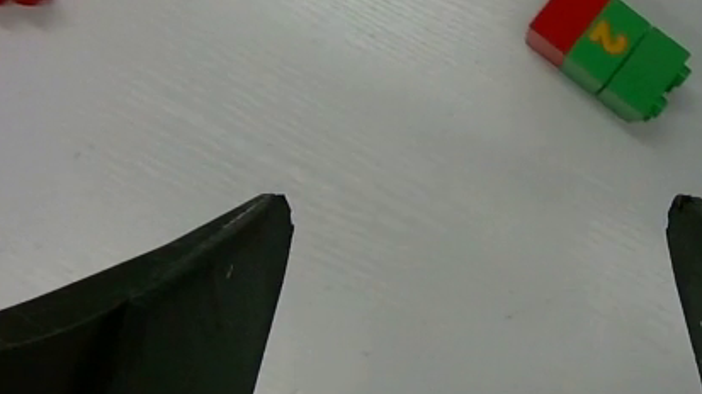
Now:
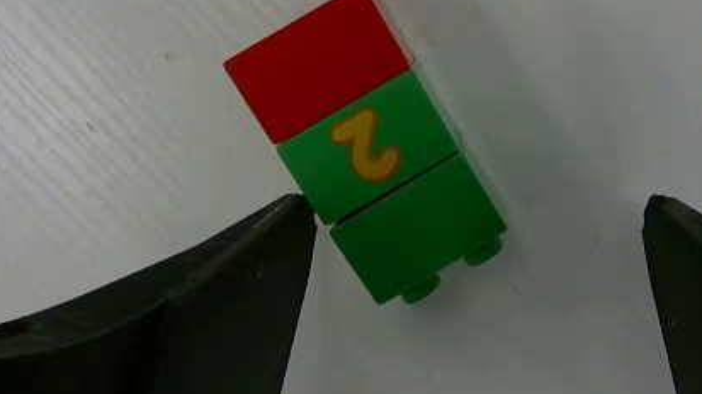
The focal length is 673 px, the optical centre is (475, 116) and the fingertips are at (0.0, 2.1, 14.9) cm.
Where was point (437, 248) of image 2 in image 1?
[660, 78]
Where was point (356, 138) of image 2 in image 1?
[602, 36]
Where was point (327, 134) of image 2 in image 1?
[588, 39]
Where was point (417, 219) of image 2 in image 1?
[645, 67]
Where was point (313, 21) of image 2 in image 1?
out of view
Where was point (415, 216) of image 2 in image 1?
[643, 65]
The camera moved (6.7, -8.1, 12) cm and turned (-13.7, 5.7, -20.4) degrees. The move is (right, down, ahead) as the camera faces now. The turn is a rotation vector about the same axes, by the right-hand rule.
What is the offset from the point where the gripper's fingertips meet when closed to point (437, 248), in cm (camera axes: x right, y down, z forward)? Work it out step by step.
In image 1: (660, 78)
Lens distortion: small
With the camera's turn undone = (660, 78) rotated by (13.7, -5.7, 20.4) degrees = (626, -25)
Shift in y = -25 - 248 = -273 px
Pixels from centre = -25 - 116 = -141 px
Depth = (focal length * move down - pixels from centre * move ahead) / shift = (673 * (-8.1) - (-141) * 12) / (-273) = (-5451.3 - (-1692)) / (-273) = -3759.3 / (-273) = 13.8 cm
Right of the camera = (x - centre x) * depth / focal length = (437 - 475) * 13.8 / 673 = -0.8 cm
Down from the camera = (y - centre y) * depth / focal length = (248 - 116) * 13.8 / 673 = 2.7 cm
Offset = (right, down, depth) - fingertips = (-0.8, 2.7, 13.8) - (0.0, 2.1, 14.9) = (-0.8, 0.6, -1.1) cm
Between the fingers? yes
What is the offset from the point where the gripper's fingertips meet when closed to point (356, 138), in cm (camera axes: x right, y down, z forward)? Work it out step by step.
In image 1: (602, 36)
Lens distortion: small
With the camera's turn undone = (602, 36) rotated by (13.7, -5.7, 20.4) degrees = (589, -89)
Shift in x = 589 - 356 = 233 px
Pixels from centre = 589 - 475 = 114 px
Depth = (focal length * move right - pixels from centre * move ahead) / shift = (673 * 6.7 - 114 * 12) / 233 = (4509.1 - 1368) / 233 = 3141.1 / 233 = 13.5 cm
Right of the camera = (x - centre x) * depth / focal length = (356 - 475) * 13.5 / 673 = -2.4 cm
Down from the camera = (y - centre y) * depth / focal length = (138 - 116) * 13.5 / 673 = 0.4 cm
Offset = (right, down, depth) - fingertips = (-2.4, 0.4, 13.5) - (0.0, 2.1, 14.9) = (-2.4, -1.7, -1.4) cm
Between the fingers? no
